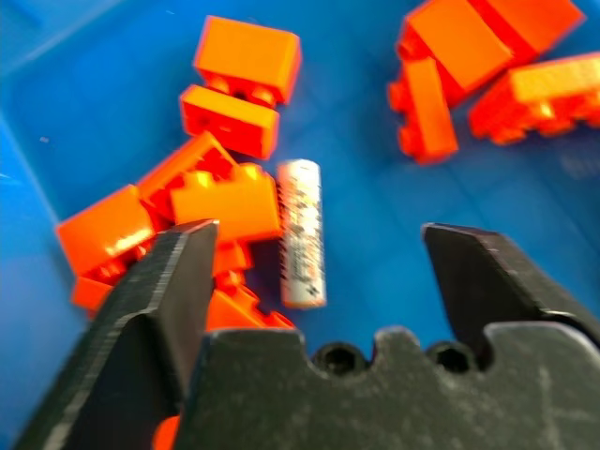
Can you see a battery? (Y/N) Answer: Y
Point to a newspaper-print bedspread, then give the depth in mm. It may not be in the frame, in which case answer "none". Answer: none
